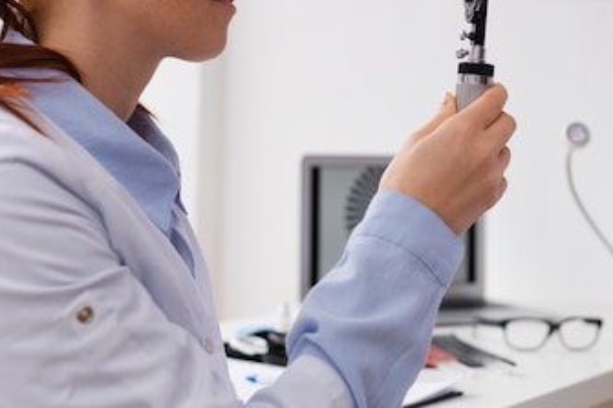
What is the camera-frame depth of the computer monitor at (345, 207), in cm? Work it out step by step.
Opposite edges: (301, 232), (483, 232)
Real span across the view ≈ 33.8 cm
Apparent span = 483 − 301 = 182 px
Focal length ≈ 1380 px
Distance = focal length × real span / apparent span = 1380 × 33.8 / 182 = 256.3 cm
